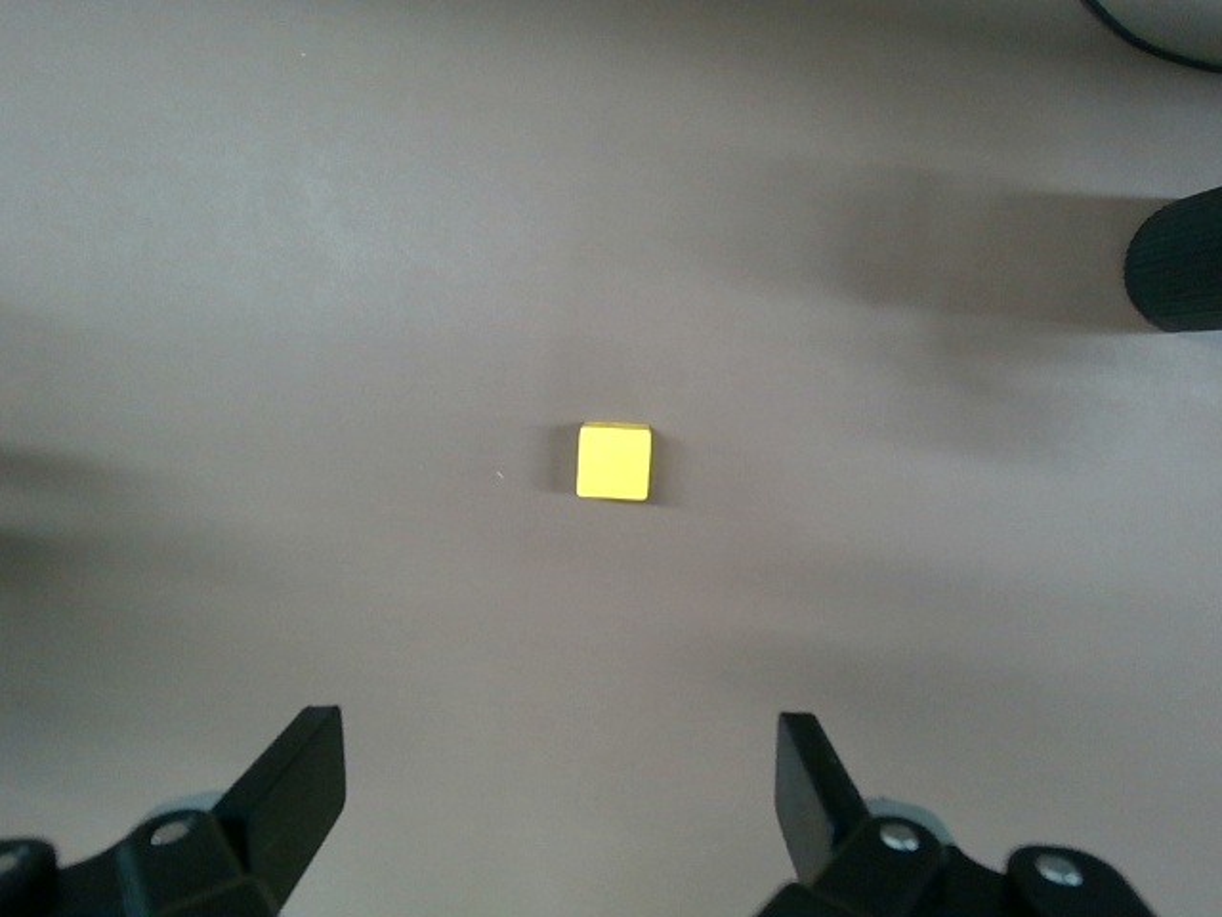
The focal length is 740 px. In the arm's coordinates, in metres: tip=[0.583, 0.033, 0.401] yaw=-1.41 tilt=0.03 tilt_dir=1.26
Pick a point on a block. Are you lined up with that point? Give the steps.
Block: at (613, 465)
Spot straight below the gripper: (611, 496)
Error right in the image ~ 0.002 m
Error up in the image ~ 0.022 m
Image right, in the arm's axes = (cos(yaw), sin(yaw)) = (cos(-1.41), sin(-1.41)) = (0.160, -0.987)
Image up, in the arm's axes = (-sin(yaw), cos(yaw)) = (0.987, 0.160)
Move = error right * image right + error up * image up = 0.002 * (0.160, -0.987) + 0.022 * (0.987, 0.160) = (0.022, 0.002) m
Target = tip + move = (0.583, 0.033) + (0.022, 0.002) = (0.605, 0.035) m
Length of the move = sqrt(0.022**2 + 0.002**2) = 0.022 m
Lined up (within 0.02 m)? 0.022 >= 0.02, so no
